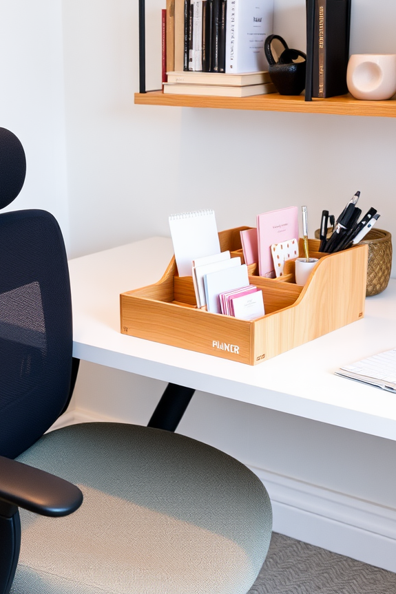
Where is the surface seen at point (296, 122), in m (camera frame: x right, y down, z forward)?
(0.24, -0.42, 2.08)

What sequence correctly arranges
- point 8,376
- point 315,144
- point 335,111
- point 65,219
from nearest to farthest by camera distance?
point 8,376
point 335,111
point 315,144
point 65,219

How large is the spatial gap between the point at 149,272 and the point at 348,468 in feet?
2.32

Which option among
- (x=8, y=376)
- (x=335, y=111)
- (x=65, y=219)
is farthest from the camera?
(x=65, y=219)

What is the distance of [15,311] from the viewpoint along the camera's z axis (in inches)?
57.8

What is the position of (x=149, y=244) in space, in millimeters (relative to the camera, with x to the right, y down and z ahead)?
(-129, -138, 2289)

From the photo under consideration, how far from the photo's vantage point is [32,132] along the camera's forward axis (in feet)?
7.90

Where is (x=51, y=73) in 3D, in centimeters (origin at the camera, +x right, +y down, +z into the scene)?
(-42, -64, 244)

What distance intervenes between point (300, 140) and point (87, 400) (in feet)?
3.60

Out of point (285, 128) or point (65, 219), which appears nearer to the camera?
point (285, 128)

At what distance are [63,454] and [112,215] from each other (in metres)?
1.02

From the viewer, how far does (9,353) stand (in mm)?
1452

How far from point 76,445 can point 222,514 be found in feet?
1.15

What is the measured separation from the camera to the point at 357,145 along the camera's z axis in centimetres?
201

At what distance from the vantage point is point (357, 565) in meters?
2.20

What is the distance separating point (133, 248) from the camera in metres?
2.24

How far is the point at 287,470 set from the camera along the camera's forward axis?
7.56ft

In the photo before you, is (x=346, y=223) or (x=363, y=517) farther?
(x=363, y=517)

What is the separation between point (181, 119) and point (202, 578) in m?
1.33

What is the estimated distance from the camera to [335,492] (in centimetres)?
223

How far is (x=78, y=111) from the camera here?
8.08 feet

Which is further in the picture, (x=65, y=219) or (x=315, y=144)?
(x=65, y=219)

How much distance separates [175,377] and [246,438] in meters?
0.96
